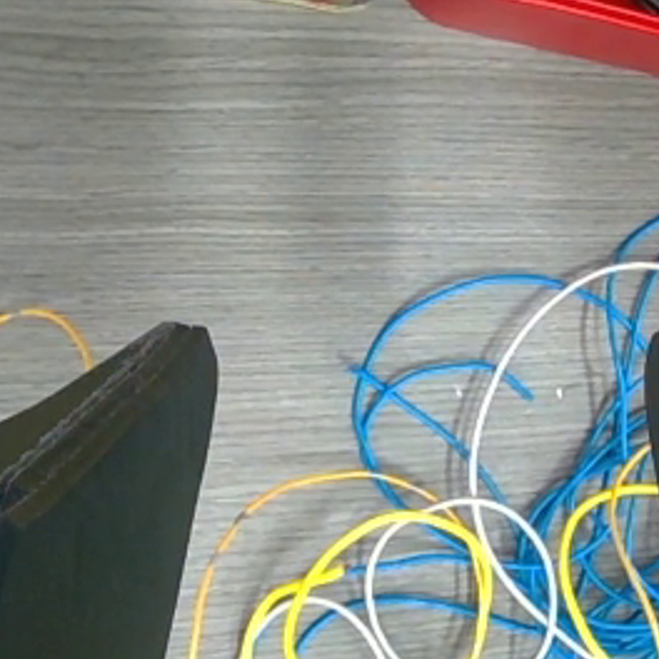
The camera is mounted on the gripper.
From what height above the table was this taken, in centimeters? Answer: 29.3cm
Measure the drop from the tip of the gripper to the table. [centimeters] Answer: 15.0cm
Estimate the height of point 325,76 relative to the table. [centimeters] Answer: 0.0cm
